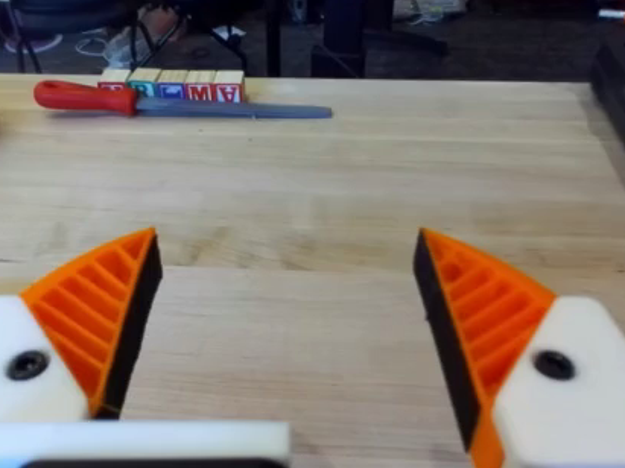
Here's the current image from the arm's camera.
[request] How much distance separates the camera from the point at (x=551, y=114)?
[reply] 58.2cm
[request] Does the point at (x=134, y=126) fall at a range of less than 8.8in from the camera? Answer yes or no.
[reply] No
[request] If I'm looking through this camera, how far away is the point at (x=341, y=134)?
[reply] 54.5cm
